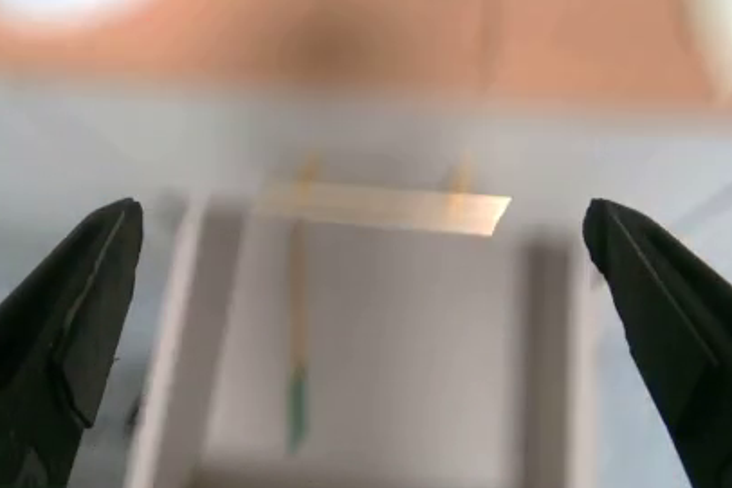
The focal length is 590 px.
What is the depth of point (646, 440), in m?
0.84
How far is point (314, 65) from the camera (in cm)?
25.5
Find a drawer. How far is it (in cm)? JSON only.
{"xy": [444, 454], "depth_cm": 57.5}
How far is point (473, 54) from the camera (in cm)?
24.8
